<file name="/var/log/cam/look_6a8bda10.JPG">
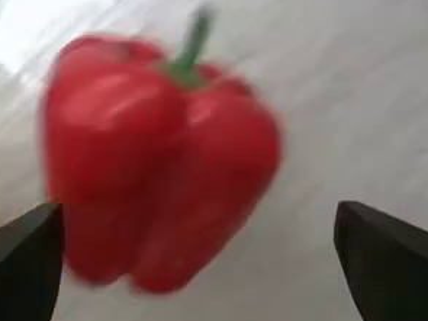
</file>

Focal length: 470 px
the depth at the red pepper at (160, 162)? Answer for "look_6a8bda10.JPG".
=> 10.5 cm
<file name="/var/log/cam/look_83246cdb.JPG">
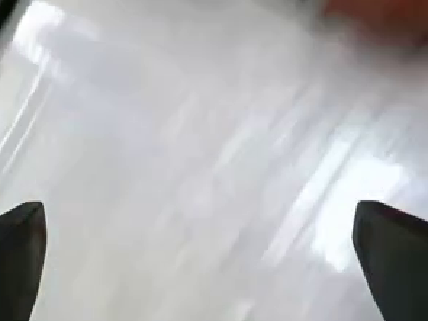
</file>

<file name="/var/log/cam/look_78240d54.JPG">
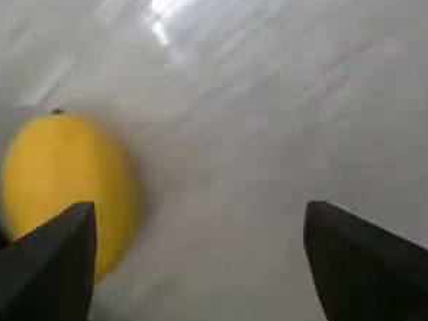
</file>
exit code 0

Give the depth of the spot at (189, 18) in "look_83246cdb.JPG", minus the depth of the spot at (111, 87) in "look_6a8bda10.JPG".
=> 24.0 cm
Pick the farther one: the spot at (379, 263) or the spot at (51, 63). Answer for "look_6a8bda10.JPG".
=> the spot at (51, 63)
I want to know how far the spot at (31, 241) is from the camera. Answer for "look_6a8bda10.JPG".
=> 8.2 cm
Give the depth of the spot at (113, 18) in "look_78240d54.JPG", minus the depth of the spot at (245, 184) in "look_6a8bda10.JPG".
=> 8.6 cm
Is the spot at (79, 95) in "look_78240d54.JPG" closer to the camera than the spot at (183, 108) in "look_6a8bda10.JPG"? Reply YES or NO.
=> NO
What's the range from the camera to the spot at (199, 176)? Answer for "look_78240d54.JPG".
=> 21.1 cm
